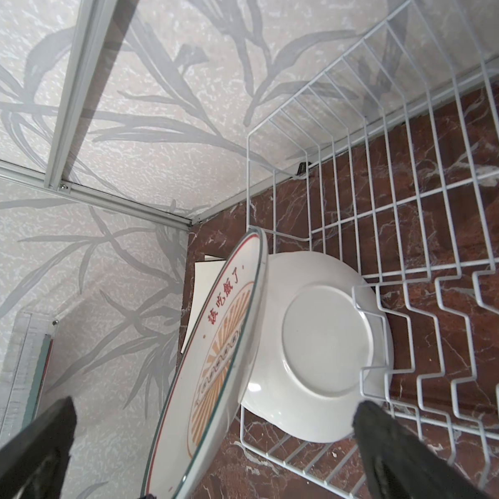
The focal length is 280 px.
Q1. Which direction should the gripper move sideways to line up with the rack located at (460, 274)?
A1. right

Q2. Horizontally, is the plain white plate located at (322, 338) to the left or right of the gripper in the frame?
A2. right

